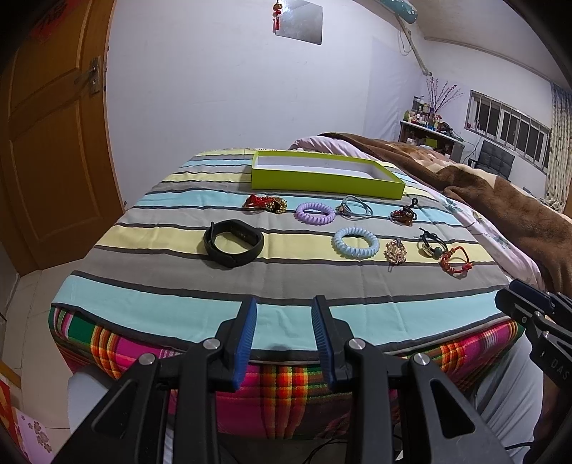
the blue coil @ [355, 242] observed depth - 9.8 in
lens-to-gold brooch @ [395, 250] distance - 9.4 in
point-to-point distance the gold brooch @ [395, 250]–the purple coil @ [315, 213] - 4.7 in
